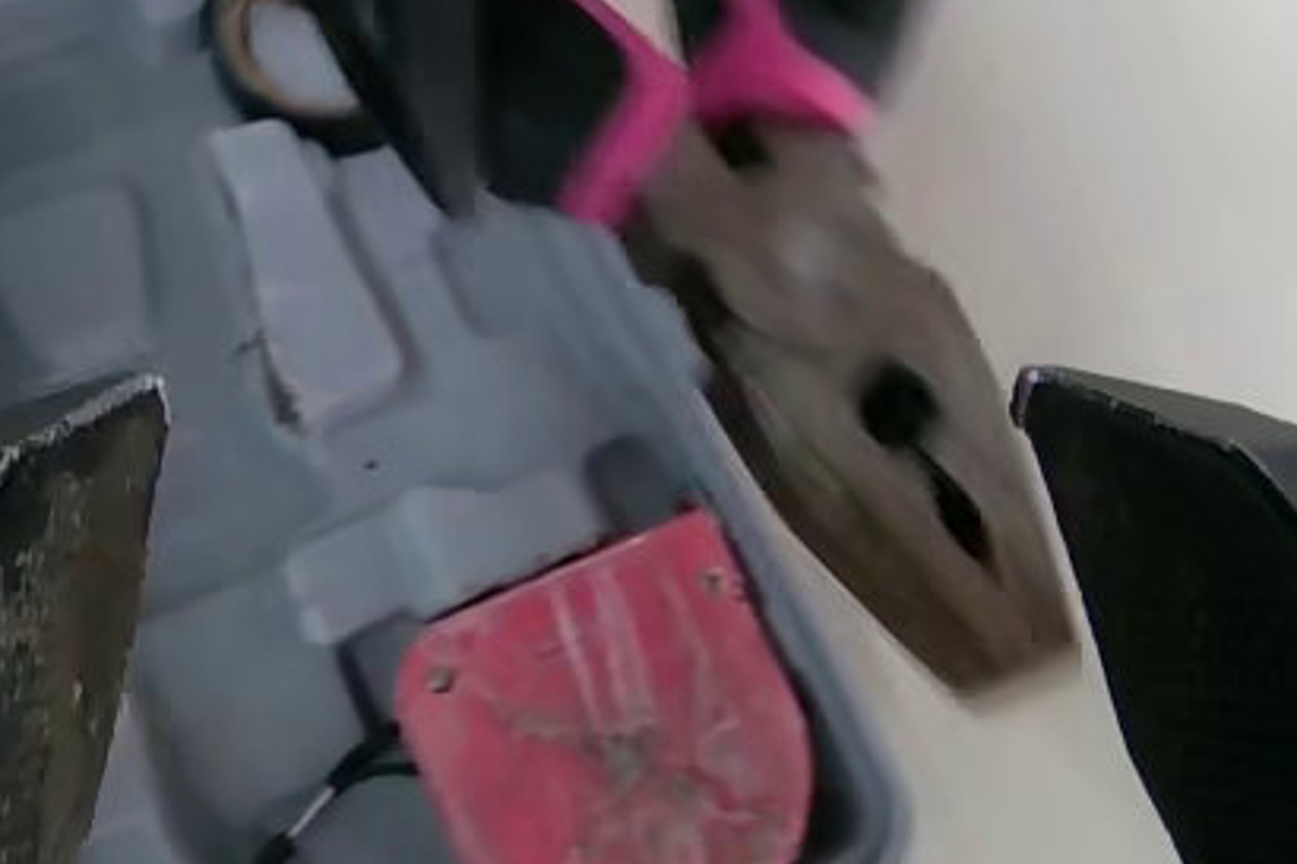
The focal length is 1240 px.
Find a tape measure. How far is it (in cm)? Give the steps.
Pixel: (612, 735)
Edges: (447, 837), (791, 684)
Size in pixels = √((791 − 447)² + (837 − 684)²) = 376 px
Real size ≈ 5.8 cm
Distance from the camera = focal length × real size / size in pixels = 1240 × 5.8 / 376 = 19.1 cm
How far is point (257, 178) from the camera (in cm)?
21.5
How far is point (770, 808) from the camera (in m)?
0.185
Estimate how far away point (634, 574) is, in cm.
19.6
